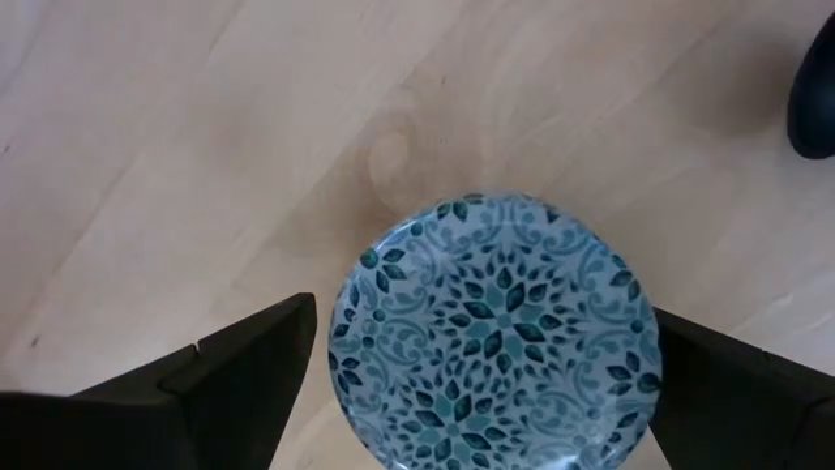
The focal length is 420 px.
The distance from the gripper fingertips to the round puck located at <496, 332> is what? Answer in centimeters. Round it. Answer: 3
